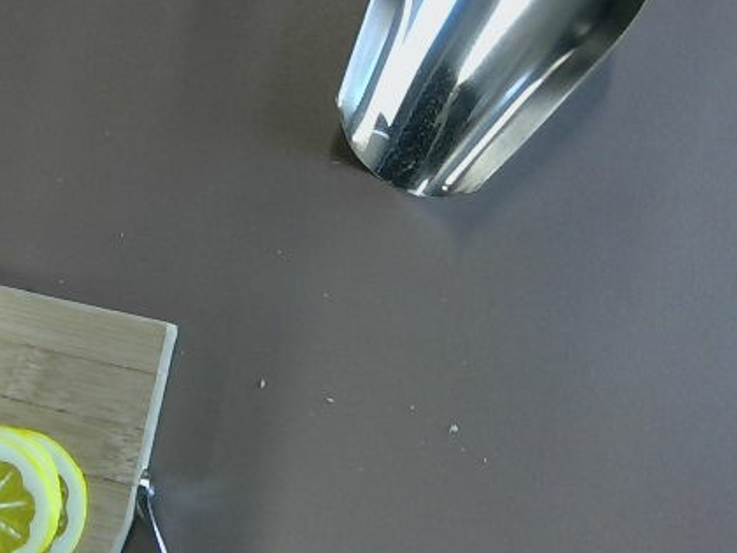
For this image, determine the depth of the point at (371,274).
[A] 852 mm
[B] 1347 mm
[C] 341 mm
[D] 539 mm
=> C
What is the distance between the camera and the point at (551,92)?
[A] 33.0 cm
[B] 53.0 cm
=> A
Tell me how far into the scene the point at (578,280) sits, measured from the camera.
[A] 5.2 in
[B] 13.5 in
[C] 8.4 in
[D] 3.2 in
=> B
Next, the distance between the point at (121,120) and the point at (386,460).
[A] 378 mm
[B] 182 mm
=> B
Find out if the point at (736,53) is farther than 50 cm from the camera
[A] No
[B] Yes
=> A
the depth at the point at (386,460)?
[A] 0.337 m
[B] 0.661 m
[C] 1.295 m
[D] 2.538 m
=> A
